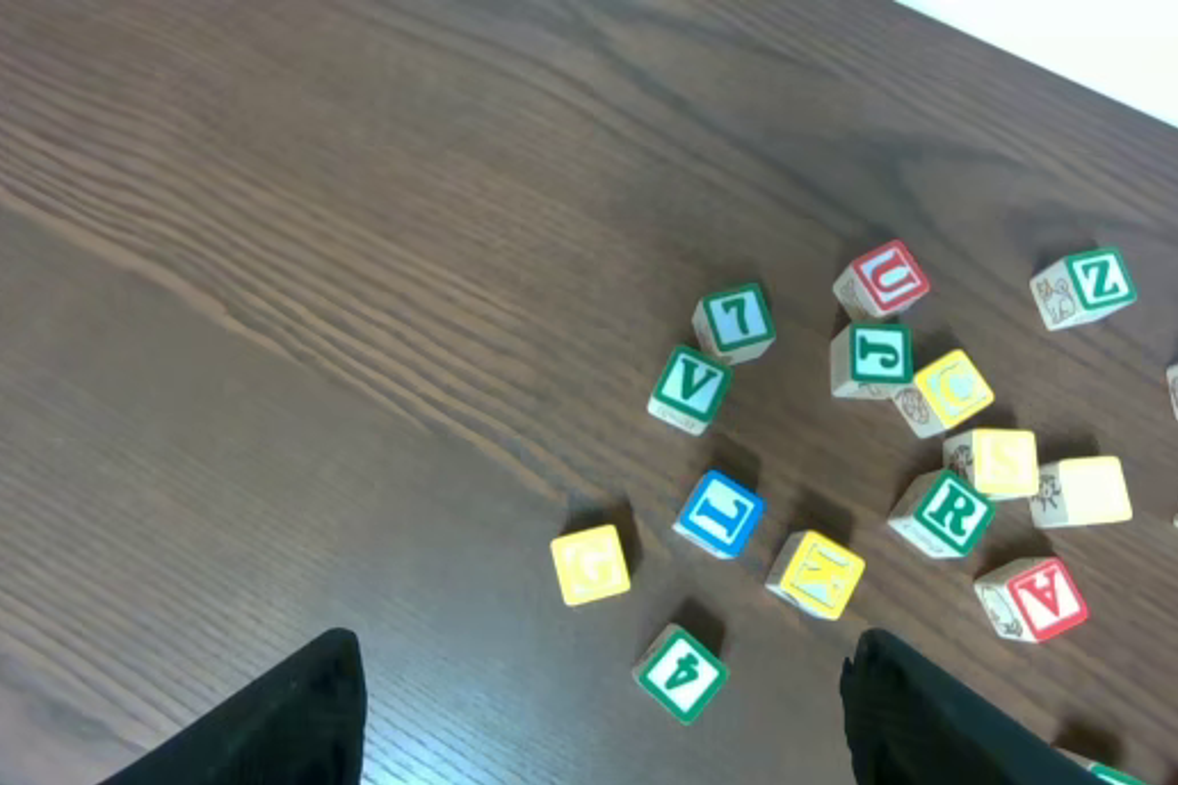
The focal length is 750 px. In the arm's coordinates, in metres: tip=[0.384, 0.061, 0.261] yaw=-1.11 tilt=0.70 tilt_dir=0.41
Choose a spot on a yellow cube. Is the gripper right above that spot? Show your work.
Yellow cube: pixel (590, 569)
Going straight down, the gripper lands at: (570, 616)
Error right in the image: about 0.008 m
Error up in the image: about 0.021 m
Image right, in the arm's axes = (cos(yaw), sin(yaw)) = (cos(-1.11), sin(-1.11)) = (0.445, -0.896)
Image up, in the arm's axes = (-sin(yaw), cos(yaw)) = (0.896, 0.445)
Move = error right * image right + error up * image up = 0.008 * (0.445, -0.896) + 0.021 * (0.896, 0.445) = (0.022, 0.002) m
New position = tip + move = (0.384, 0.061) + (0.022, 0.002) = (0.406, 0.063) m
Distance to move = sqrt(0.022^2 + 0.002^2) = 0.022 m
Lined up (within 0.02 m)? 0.022 >= 0.02, so no
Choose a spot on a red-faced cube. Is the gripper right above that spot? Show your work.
Red-faced cube: pixel (880, 286)
Going straight down, the gripper lands at: (570, 616)
Error right in the image: about 0.148 m
Error up in the image: about 0.157 m
Image right, in the arm's axes = (cos(yaw), sin(yaw)) = (cos(-1.11), sin(-1.11)) = (0.445, -0.896)
Image up, in the arm's axes = (-sin(yaw), cos(yaw)) = (0.896, 0.445)
Move = error right * image right + error up * image up = 0.148 * (0.445, -0.896) + 0.157 * (0.896, 0.445) = (0.207, -0.063) m
New position = tip + move = (0.384, 0.061) + (0.207, -0.063) = (0.591, -0.002) m
Distance to move = sqrt(0.207^2 + (-0.063)^2) = 0.216 m
Lined up (within 0.02 m)? 0.216 >= 0.02, so no
